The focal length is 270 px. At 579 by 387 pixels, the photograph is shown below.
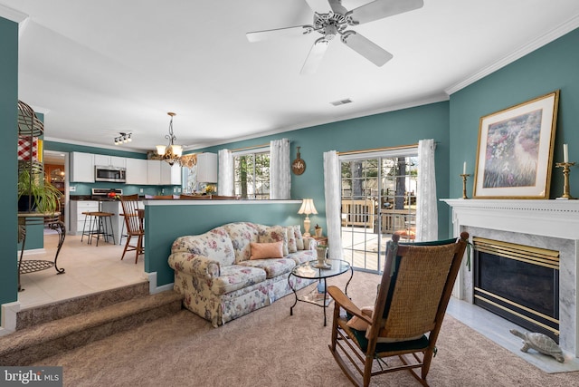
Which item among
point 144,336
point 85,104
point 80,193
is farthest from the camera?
point 80,193

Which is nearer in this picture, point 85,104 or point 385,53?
point 385,53

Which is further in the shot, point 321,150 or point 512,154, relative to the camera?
point 321,150

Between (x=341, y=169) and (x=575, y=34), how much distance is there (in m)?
3.35

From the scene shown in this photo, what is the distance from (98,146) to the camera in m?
7.51

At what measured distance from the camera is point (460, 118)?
3.61 metres

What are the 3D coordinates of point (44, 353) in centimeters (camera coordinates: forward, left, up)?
(224, 203, -133)

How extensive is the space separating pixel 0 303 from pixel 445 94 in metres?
5.44

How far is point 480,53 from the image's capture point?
2820 mm

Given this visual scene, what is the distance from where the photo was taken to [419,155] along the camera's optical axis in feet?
13.6

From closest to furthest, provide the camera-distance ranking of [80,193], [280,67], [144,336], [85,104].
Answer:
[144,336], [280,67], [85,104], [80,193]

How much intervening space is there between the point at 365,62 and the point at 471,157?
183 centimetres

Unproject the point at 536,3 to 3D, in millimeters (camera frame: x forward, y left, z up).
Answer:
(2092, -1918, 1472)

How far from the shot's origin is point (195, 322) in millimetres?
2906

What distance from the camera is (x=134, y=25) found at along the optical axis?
2.34 m

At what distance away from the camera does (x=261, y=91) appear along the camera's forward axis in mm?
3910

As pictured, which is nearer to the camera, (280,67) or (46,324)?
(46,324)

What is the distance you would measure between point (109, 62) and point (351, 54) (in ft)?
8.68

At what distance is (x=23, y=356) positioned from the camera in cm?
214

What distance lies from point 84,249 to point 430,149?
5938 millimetres

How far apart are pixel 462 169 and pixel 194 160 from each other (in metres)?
6.53

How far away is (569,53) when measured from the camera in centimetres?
239

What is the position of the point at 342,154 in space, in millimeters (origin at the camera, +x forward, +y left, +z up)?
(5051, -990, 728)
